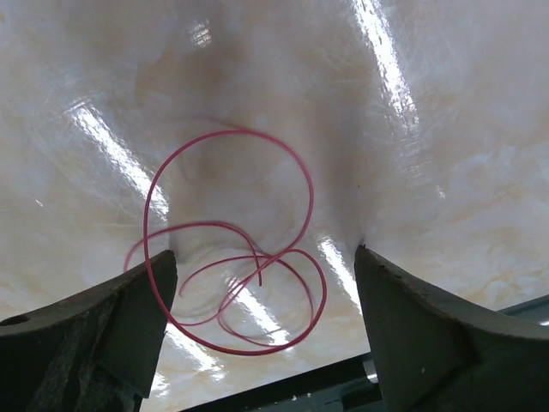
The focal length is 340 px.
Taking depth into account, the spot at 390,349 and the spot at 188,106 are 4 in apart.
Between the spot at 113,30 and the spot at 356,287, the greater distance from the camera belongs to the spot at 356,287.
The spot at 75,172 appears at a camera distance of 5 in.
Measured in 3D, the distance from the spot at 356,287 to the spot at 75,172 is 5 in.
